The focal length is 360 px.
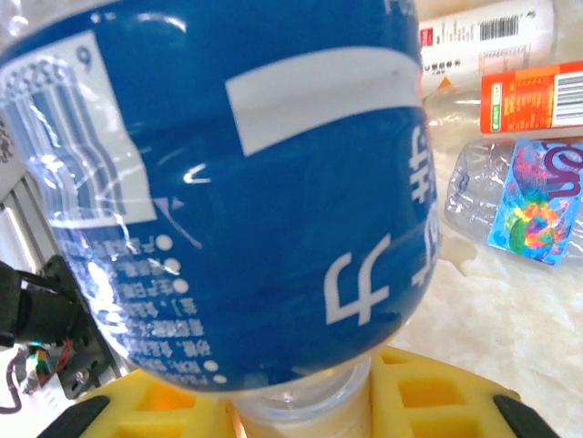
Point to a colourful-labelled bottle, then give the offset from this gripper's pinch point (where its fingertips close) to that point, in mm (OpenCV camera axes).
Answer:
(537, 203), offset (172, -49, 155)

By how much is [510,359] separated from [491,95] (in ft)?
0.663

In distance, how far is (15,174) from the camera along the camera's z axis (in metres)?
0.615

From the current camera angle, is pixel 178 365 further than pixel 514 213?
No

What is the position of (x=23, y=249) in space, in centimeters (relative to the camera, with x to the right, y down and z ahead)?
(-41.9, 4.2, 55.3)

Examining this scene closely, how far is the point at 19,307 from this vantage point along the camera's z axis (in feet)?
1.294

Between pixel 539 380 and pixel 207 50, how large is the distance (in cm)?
31.4

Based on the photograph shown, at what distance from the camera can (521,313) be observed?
27.2 centimetres

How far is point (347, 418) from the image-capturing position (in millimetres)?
58

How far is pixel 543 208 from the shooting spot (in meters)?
0.247

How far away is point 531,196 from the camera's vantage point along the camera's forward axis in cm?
25.1

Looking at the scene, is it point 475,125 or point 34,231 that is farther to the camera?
point 34,231

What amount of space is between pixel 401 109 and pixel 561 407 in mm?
294

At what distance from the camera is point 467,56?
29.9 centimetres

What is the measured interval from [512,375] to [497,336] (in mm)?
28

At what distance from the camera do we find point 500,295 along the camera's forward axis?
28.2 cm

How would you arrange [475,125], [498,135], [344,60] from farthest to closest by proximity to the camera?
[475,125] > [498,135] > [344,60]

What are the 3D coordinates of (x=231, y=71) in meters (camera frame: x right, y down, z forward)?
(-0.007, -0.018, 0.043)
